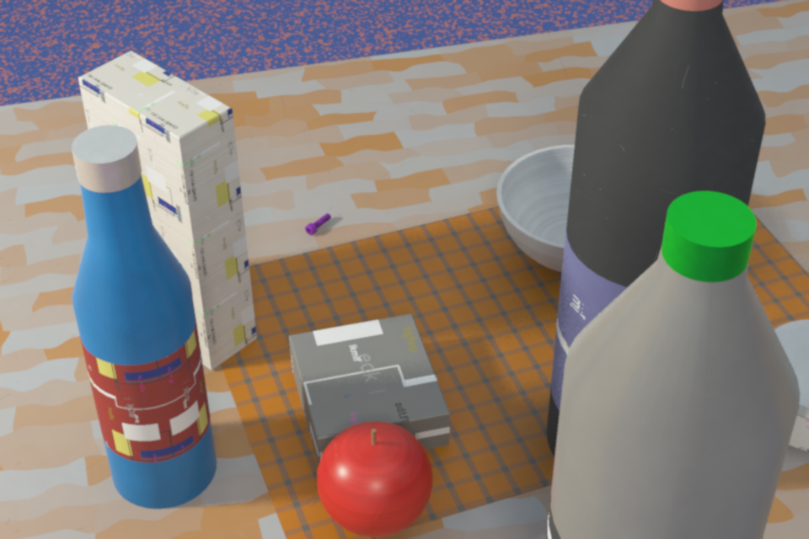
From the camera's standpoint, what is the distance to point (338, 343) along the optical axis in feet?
2.68

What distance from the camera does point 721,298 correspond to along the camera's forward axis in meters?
0.47

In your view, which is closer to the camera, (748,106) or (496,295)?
(748,106)

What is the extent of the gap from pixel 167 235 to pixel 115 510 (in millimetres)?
159

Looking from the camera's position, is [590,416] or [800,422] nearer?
[590,416]

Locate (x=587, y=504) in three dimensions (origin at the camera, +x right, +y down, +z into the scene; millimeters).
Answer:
(70, 90, 521)

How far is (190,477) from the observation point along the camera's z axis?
75.3 cm

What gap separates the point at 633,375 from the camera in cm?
48.2

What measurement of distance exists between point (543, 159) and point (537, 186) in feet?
0.06

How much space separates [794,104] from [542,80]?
0.643ft

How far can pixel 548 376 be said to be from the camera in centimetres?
83.5

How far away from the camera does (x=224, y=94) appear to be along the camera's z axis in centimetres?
106.7

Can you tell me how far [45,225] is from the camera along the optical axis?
3.107 ft

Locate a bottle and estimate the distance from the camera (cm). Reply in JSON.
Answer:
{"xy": [677, 395], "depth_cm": 47.5}

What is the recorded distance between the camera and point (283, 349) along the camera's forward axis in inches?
33.59

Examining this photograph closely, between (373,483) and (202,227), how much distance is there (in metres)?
0.18

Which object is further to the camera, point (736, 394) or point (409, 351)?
point (409, 351)

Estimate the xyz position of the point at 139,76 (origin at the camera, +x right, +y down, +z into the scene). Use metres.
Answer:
(-0.150, -0.109, 0.766)
